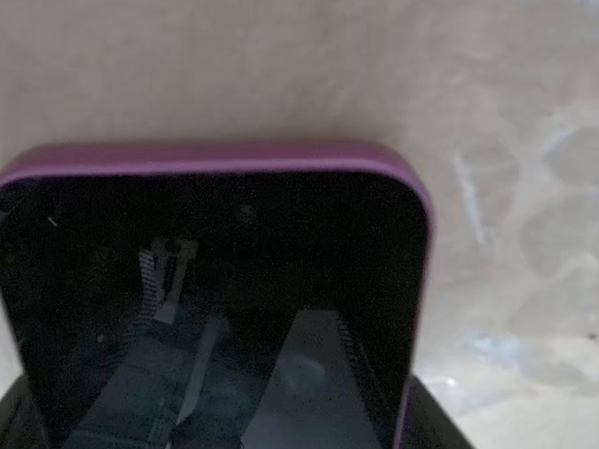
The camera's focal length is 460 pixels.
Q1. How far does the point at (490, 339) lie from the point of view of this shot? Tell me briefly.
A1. Relative to the camera, the point at (490, 339) sits at a depth of 10.0 cm.

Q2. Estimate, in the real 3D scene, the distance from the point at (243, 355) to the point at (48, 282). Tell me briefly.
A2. The real-world distance between the point at (243, 355) and the point at (48, 282) is approximately 3.4 cm.

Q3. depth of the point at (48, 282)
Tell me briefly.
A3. The z-distance from the camera to the point at (48, 282) is 7.1 cm.

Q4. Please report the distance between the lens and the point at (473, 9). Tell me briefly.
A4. The point at (473, 9) is at a depth of 6.2 cm.

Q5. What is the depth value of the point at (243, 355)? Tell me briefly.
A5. Relative to the camera, the point at (243, 355) sits at a depth of 8.2 cm.

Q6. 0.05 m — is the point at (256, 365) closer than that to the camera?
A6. nope

